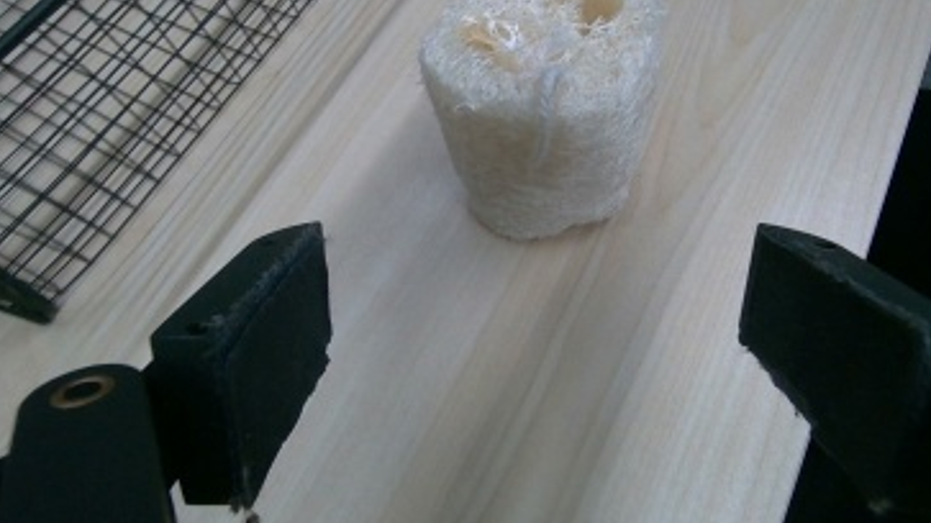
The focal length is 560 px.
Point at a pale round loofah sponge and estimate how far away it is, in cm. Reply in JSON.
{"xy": [542, 44], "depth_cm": 13.7}
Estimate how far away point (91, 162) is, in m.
0.23
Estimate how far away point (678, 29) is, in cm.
23.3
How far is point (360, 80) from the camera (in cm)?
23.3
